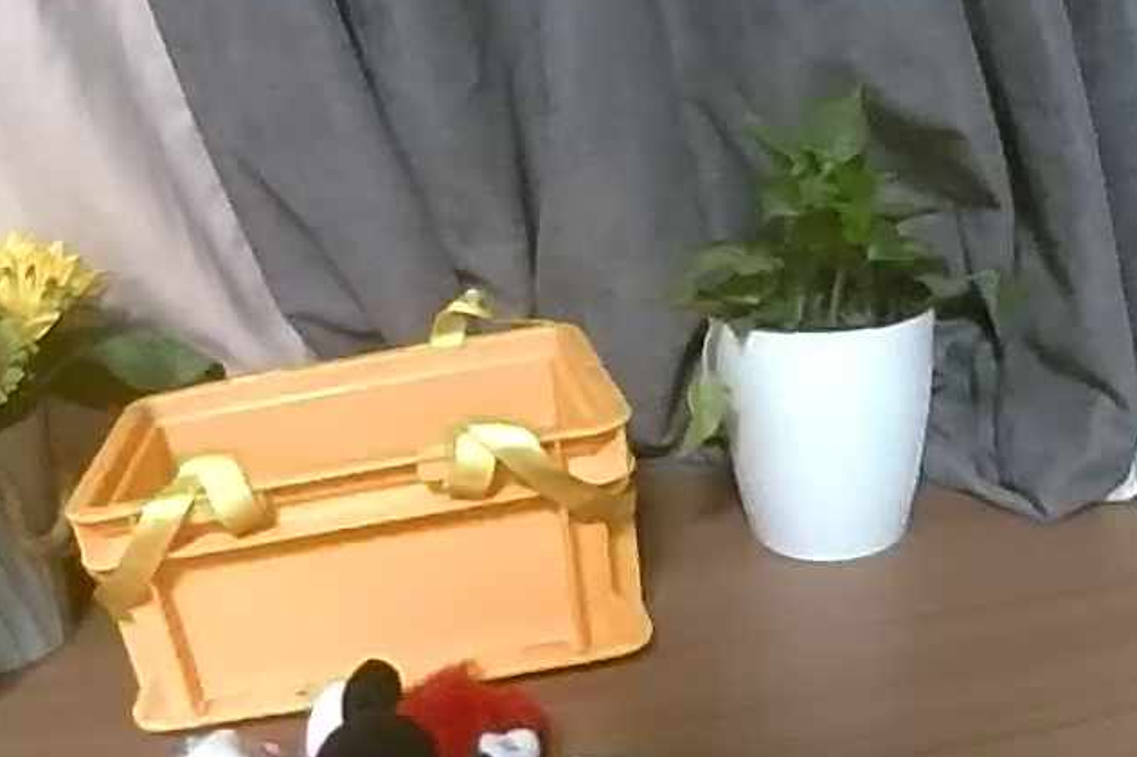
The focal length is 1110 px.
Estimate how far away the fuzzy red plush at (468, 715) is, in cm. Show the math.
True size ≈ 5.9 cm
Edge pixels: (414, 722), (542, 708)
Size in pixels = sqrt((542 - 414)^2 + (722 - 708)^2) = 129 px
Depth = focal length * true size / size in pixels = 1110 * 5.9 / 129 = 50.8 cm
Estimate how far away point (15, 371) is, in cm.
55.5
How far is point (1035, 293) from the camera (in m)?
0.65
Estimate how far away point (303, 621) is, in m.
0.57
